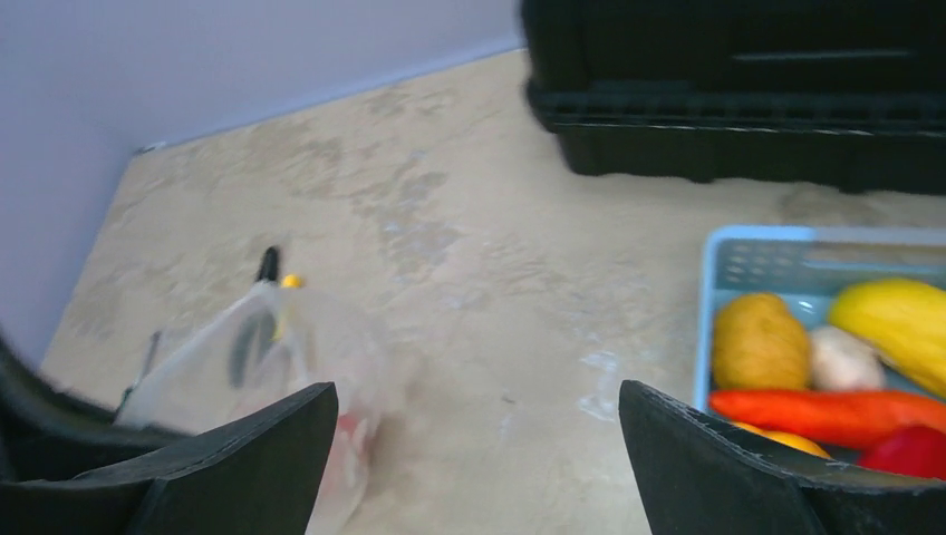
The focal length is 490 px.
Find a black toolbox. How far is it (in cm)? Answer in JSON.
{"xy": [780, 89], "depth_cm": 32.5}
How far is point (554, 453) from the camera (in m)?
0.40
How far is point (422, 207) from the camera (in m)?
0.56
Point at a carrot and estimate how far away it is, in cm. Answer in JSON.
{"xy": [842, 418], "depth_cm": 29.5}
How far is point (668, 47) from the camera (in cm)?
33.0
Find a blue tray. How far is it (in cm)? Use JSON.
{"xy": [799, 262], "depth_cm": 34.3}
